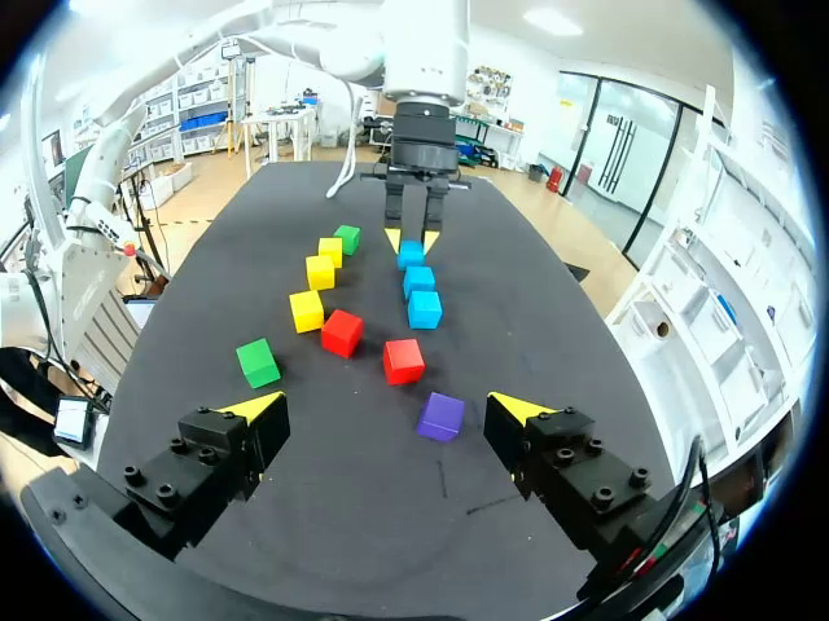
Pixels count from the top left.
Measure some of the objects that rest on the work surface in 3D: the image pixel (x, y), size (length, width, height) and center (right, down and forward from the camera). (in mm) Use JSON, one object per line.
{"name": "purple cube", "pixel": [442, 415], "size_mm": [32, 31, 31], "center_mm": [21, 93, 217]}
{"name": "green cube", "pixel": [258, 365], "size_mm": [32, 31, 31], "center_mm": [-138, 52, 214]}
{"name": "red cube", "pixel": [403, 362], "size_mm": [32, 30, 31], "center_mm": [-12, 50, 250]}
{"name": "red cube", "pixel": [342, 331], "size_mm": [33, 31, 30], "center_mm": [-69, 26, 259]}

